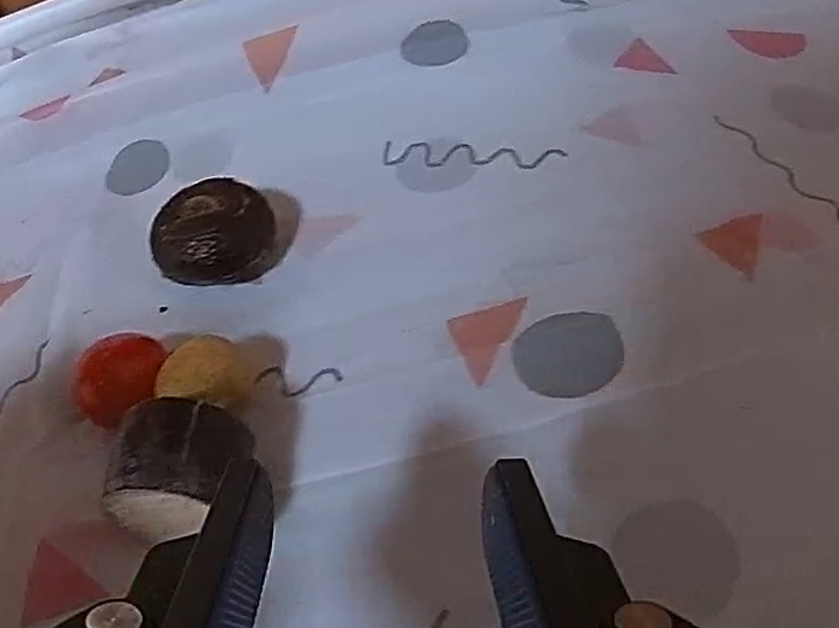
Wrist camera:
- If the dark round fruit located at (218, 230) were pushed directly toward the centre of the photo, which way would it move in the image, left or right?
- Right
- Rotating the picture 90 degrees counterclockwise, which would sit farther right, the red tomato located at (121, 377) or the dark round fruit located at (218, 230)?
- The red tomato
